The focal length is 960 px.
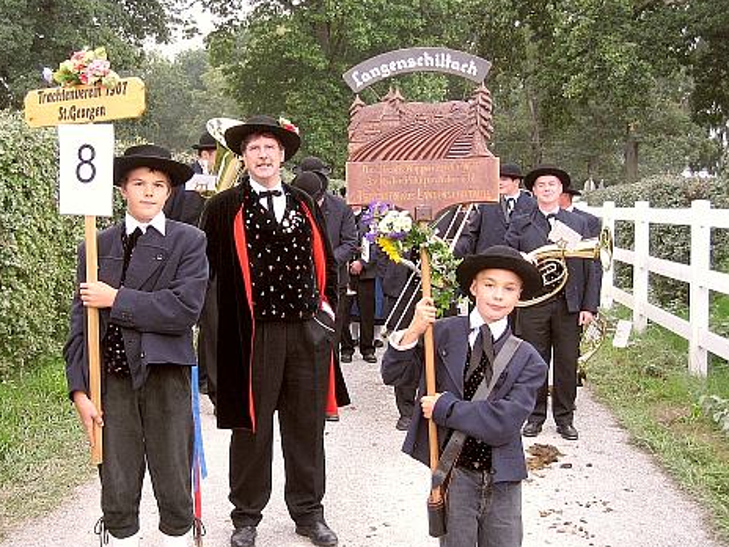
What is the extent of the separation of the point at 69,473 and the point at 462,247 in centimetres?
327

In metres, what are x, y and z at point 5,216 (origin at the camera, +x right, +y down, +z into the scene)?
(-2.79, -0.44, 7.29)

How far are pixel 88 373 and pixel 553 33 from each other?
2199 centimetres

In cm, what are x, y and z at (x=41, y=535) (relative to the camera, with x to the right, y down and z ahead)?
(-168, 137, 493)

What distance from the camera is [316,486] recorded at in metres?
4.95

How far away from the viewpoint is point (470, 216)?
7.37 m

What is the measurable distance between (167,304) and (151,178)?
1.78 ft

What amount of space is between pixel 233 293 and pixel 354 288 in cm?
592

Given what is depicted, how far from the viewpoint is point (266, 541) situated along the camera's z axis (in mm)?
4905

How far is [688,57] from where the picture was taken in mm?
25084

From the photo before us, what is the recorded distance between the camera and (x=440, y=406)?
139 inches

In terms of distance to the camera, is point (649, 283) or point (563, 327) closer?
point (563, 327)

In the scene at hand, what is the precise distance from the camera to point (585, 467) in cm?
628

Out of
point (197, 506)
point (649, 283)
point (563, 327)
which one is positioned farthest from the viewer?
point (649, 283)

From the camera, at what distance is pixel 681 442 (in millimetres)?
6636

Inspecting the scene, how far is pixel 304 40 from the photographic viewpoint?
3421 centimetres

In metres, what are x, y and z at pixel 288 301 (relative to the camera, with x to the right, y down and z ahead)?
(-0.38, 0.14, 4.82)

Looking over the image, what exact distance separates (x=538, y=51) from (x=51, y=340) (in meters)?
22.0

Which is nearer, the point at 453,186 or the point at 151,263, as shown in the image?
the point at 151,263

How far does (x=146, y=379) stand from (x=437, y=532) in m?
1.31

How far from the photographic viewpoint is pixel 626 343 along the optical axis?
10071 mm

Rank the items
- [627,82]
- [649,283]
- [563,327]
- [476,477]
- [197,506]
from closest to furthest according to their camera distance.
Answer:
[476,477], [197,506], [563,327], [649,283], [627,82]
